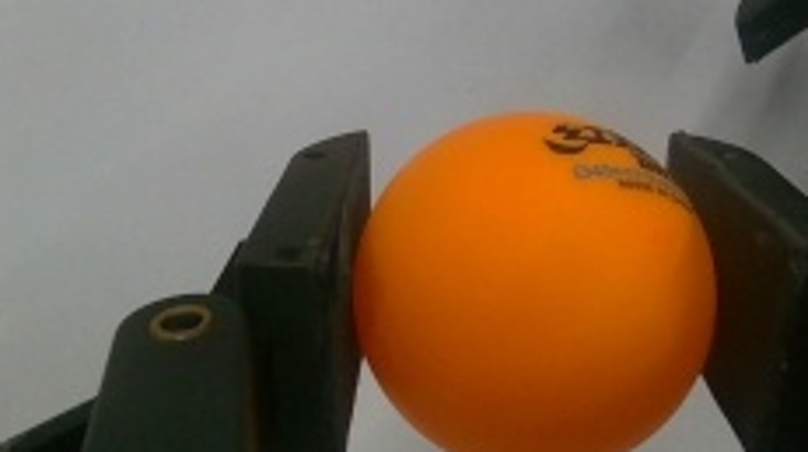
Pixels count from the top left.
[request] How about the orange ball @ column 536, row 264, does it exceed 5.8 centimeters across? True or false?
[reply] false
